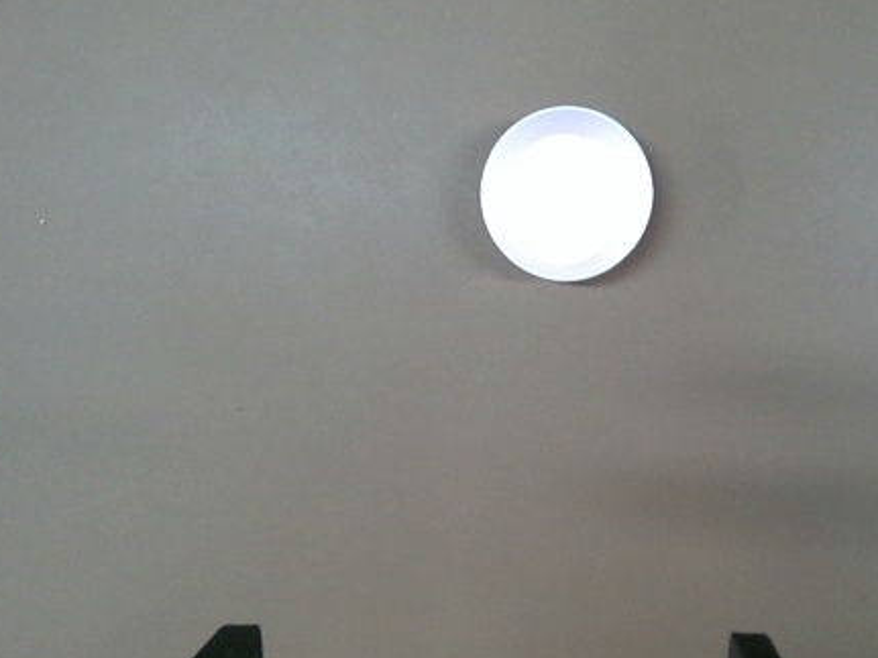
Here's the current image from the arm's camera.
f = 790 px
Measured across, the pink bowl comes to 13 cm.
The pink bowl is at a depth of 59 cm.
